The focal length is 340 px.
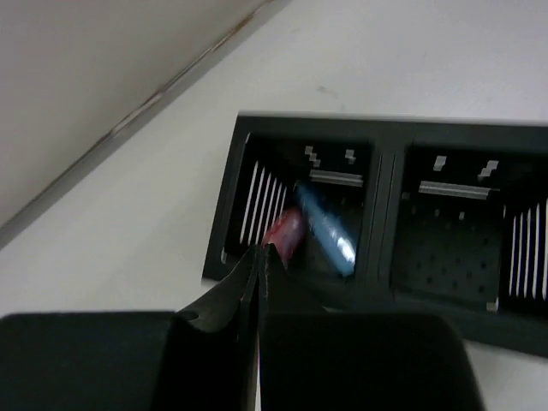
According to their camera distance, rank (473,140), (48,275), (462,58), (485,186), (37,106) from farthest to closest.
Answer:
(48,275), (37,106), (462,58), (485,186), (473,140)

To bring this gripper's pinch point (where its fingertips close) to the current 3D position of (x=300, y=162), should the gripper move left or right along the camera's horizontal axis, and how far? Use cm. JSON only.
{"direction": "right", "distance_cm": 2.2}

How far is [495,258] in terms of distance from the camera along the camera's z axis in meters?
0.248

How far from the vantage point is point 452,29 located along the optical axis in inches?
12.45

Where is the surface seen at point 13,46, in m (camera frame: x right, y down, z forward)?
(-0.235, -0.144, 0.300)

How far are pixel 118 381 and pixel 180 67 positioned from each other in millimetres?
449

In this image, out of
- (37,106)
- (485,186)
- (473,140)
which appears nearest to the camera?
(473,140)

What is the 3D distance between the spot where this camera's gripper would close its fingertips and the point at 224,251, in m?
0.052

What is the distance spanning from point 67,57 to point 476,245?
0.409 meters

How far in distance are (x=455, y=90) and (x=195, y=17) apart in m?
0.285

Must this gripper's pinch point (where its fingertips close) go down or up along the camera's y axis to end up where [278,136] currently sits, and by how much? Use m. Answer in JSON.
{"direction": "up", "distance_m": 0.062}

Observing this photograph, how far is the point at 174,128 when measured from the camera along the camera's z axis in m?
0.400

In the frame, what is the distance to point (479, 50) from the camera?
30.4 centimetres

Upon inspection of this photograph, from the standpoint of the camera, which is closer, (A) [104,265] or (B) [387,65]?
(B) [387,65]

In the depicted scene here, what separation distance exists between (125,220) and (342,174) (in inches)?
10.64

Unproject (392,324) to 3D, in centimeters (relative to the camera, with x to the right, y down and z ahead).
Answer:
(1.1, 1.1, 3.3)

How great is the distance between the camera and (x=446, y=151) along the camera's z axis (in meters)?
0.173

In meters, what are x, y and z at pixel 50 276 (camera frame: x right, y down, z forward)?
(-0.277, 0.084, 0.412)

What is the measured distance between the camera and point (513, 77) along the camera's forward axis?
29.0 centimetres

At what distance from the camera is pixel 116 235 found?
1.290ft

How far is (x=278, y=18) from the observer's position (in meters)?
0.386

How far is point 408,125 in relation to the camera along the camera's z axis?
17.8 cm

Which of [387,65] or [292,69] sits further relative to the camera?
[292,69]

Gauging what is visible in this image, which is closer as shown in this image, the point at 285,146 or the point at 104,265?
the point at 285,146

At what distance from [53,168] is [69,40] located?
17.8 centimetres

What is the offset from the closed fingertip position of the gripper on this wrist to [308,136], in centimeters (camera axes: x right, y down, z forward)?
(2.4, -6.0, 4.6)

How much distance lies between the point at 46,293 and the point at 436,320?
0.486 m
